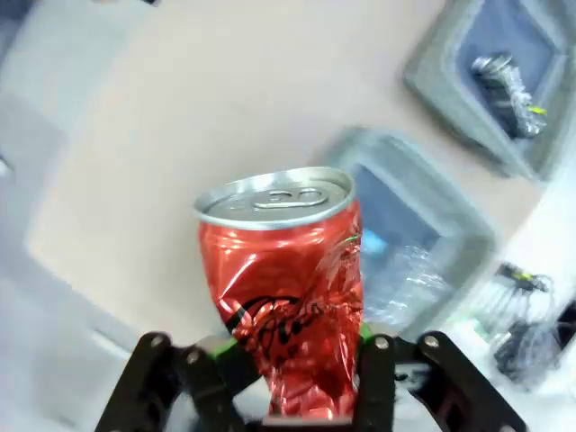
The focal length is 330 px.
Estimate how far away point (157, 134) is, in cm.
33.4
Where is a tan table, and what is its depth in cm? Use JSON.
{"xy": [226, 118], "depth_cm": 33.8}
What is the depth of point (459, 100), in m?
0.274
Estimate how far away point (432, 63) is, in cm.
27.6
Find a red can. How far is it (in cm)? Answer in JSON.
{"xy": [286, 288], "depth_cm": 9.9}
